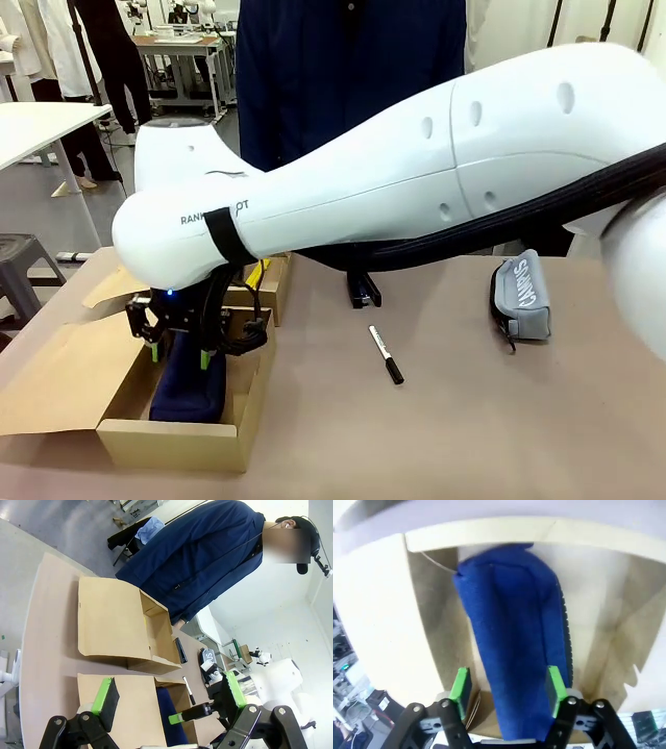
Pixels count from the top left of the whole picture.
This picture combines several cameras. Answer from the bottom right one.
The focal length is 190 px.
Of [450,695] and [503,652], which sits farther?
[503,652]

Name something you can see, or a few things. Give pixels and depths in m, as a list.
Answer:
- pouch (515, 629): 0.150 m
- box floor (432, 619): 0.159 m

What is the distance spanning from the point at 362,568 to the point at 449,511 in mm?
108

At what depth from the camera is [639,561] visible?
12.9 cm

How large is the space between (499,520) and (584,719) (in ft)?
0.397

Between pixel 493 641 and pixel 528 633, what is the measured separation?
0.036m

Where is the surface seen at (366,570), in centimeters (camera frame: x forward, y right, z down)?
(13.9, -12.5, -5.5)

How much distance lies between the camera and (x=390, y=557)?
0.120 m

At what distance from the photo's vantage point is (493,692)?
0.154m

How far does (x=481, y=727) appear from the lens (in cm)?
22.8

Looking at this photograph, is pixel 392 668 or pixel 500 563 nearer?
pixel 500 563

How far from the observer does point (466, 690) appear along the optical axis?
0.125 m

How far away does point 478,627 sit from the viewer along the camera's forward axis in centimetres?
13.0

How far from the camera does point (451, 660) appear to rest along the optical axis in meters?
0.198

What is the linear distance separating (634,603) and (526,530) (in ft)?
0.425

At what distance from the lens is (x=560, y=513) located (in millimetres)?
149

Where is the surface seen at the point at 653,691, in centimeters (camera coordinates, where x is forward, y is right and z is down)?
(23.2, 26.5, 10.9)

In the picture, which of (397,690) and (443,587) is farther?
(397,690)
